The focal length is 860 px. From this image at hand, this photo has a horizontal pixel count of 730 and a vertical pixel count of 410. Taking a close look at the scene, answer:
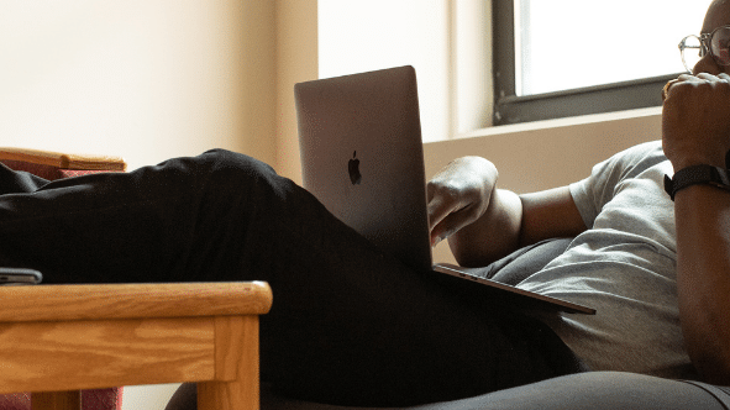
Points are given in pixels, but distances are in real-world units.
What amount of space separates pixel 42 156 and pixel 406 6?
1.22 metres

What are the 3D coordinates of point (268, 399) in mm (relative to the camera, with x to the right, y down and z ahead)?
(-113, 228, 1004)

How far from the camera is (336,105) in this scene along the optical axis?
98 centimetres

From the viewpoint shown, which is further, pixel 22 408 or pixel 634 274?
pixel 22 408

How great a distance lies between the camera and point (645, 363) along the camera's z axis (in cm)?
107

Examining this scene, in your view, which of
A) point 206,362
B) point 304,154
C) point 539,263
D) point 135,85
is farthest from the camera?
point 135,85

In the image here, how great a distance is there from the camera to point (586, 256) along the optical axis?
1.21m

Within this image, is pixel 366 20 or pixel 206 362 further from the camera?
pixel 366 20

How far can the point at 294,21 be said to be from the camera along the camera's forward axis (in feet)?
8.37

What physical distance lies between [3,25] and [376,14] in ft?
3.29

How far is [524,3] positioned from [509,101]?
29cm

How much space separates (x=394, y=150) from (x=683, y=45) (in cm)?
65

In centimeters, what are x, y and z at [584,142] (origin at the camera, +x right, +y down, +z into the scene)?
(44, -13, 173)

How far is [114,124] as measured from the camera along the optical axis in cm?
236

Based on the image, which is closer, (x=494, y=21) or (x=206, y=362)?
(x=206, y=362)

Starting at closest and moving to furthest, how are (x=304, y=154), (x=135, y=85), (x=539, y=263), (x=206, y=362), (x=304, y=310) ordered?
(x=206, y=362)
(x=304, y=310)
(x=304, y=154)
(x=539, y=263)
(x=135, y=85)

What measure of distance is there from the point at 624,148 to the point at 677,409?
98 centimetres

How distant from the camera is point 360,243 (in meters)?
0.88

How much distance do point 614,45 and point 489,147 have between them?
0.56 m

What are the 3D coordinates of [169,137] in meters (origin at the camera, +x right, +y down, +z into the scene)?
(-0.56, -0.19, 2.46)

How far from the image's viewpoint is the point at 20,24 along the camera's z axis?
2252 mm

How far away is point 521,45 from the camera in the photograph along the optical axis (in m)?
2.45

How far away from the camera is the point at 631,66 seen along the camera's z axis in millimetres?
2200
